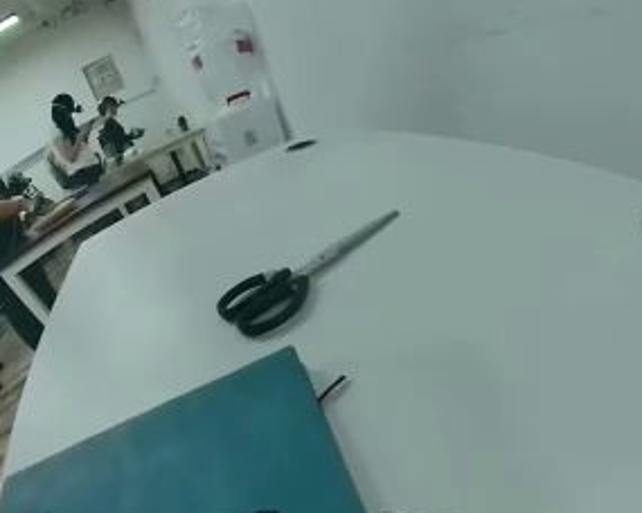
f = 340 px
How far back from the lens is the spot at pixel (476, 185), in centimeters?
approx. 32.8 centimeters

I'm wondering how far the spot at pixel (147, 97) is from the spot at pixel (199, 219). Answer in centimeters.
approx. 499.6 centimeters

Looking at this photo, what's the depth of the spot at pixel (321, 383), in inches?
approx. 6.5 inches

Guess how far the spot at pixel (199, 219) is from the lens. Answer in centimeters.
approx. 48.2 centimeters

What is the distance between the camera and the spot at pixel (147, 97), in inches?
approx. 174.1 inches

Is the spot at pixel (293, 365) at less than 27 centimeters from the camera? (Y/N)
Y

